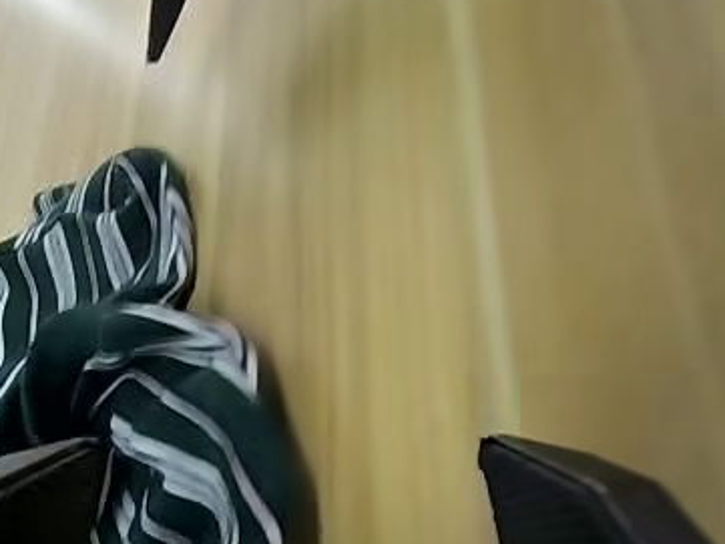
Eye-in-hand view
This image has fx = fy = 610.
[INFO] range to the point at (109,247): 24.9 cm
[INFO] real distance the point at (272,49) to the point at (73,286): 12.7 cm
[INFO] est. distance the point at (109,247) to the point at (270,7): 12.1 cm
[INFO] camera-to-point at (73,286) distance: 25.0 cm
